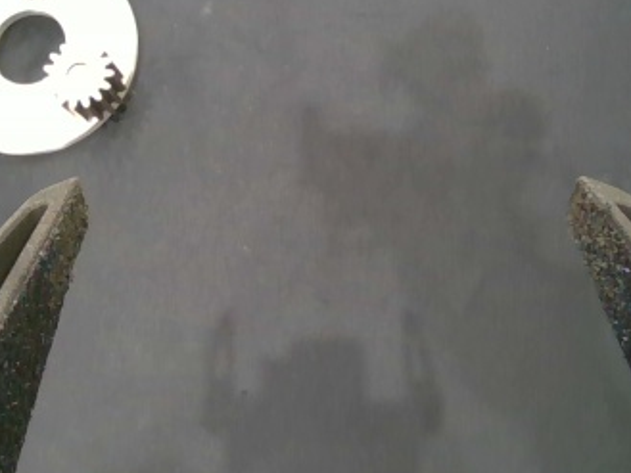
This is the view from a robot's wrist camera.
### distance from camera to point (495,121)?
around 37.7 centimeters

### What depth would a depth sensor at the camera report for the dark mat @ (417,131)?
around 37.6 centimeters

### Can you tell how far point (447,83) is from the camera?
around 38.0 centimeters

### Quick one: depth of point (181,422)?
around 35.2 centimeters

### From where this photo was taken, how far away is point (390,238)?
around 36.7 centimeters

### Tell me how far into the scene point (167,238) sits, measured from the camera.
around 36.7 centimeters

